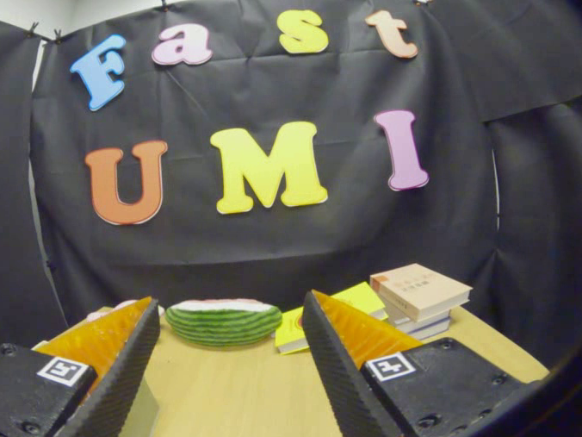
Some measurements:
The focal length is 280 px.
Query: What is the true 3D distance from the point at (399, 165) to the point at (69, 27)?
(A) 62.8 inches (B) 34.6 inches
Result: A
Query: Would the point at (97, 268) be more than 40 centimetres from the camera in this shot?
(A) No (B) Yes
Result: B
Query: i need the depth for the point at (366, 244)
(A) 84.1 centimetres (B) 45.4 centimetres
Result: A
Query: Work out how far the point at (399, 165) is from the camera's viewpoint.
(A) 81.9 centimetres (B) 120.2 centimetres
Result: A
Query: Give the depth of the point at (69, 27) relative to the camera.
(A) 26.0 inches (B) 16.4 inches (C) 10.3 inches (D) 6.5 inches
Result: A
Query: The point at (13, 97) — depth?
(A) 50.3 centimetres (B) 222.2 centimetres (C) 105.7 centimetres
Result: A
